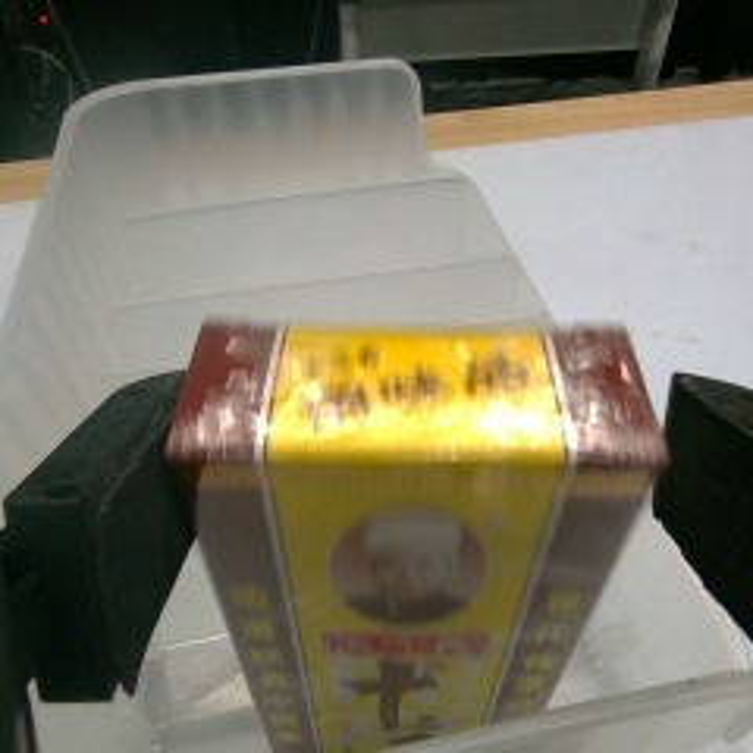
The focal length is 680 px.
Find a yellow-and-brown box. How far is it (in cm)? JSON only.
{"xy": [425, 462], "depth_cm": 6.9}
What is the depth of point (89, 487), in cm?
6.5
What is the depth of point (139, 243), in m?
0.241
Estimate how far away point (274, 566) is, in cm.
8.3
